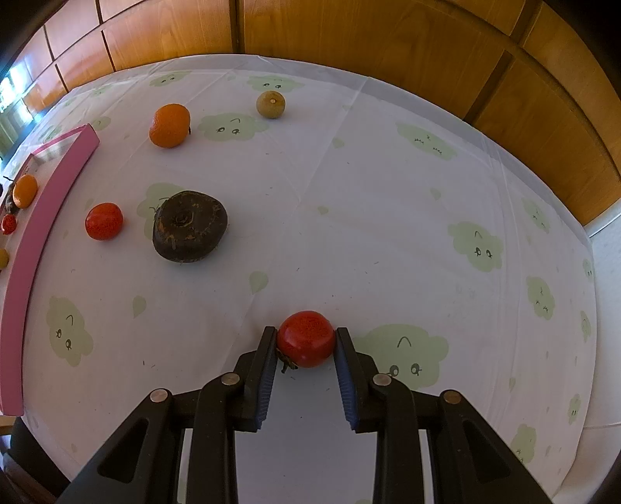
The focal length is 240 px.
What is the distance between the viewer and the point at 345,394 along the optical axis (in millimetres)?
84

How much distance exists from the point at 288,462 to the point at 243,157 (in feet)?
0.663

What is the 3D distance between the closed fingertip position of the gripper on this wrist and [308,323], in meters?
0.024

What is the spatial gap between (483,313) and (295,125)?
212 mm

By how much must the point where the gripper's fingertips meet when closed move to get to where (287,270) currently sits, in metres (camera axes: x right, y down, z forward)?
(-0.011, -0.037, 0.005)

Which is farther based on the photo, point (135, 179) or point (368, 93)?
point (368, 93)

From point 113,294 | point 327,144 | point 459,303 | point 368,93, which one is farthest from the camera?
point 368,93

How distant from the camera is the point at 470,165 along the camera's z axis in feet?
0.624

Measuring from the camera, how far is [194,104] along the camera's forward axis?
184 millimetres

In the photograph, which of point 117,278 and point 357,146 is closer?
point 117,278

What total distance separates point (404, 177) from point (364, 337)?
129 mm

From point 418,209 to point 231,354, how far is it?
6.20 inches

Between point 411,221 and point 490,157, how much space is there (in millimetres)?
192

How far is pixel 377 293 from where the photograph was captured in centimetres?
13.5

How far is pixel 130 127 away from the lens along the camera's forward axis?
0.556ft

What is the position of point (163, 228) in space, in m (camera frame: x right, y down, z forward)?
(-0.076, -0.022, 0.110)

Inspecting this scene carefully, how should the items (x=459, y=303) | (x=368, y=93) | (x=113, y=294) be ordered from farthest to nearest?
(x=368, y=93) → (x=459, y=303) → (x=113, y=294)

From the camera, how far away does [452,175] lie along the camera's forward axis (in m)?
0.179

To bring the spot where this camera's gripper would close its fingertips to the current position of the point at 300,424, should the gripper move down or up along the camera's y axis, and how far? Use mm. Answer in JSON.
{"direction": "down", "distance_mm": 43}

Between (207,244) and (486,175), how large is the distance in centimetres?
27.4

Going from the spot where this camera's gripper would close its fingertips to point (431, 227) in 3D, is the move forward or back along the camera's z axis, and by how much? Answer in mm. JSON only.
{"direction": "forward", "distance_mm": 26}

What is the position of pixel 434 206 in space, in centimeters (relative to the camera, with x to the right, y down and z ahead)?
(10.0, -5.0, 16.3)

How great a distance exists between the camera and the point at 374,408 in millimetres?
69

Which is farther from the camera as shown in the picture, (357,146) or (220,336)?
(357,146)

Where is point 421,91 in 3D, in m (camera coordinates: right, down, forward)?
(0.163, -0.253, 0.236)

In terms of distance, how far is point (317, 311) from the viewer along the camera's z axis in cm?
12.8

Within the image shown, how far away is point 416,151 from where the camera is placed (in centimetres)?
18.4
